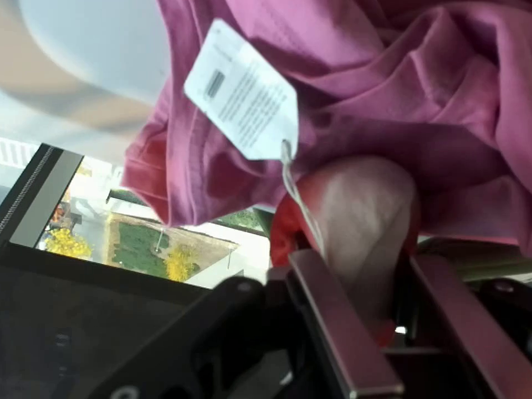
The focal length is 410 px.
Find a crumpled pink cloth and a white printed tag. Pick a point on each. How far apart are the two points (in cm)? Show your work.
Crumpled pink cloth: pixel (448, 82), depth ≈ 12.7 cm
White printed tag: pixel (247, 95), depth ≈ 14.3 cm
Offset in the image plane ≈ 6.3 cm
Depth offset = 14.3 − 12.7 = 1.6 cm
Straight-line distance = √(offset in the image plane² + depth offset²) = √(6.3² + 1.6²) = 6.5 cm
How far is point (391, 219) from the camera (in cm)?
12.7
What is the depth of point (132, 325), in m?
0.871
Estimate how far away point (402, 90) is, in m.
0.128
